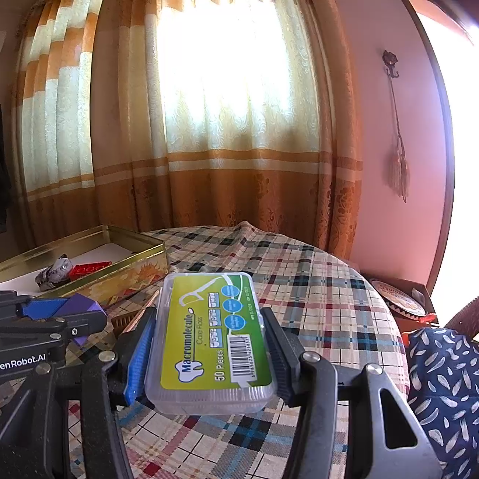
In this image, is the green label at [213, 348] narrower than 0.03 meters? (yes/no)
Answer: No.
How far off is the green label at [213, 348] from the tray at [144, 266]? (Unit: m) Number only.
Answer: 0.228
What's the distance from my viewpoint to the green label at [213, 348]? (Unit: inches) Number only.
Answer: 3.4
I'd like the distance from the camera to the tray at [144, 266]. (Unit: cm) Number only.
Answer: 29.6
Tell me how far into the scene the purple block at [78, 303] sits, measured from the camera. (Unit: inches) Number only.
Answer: 6.6
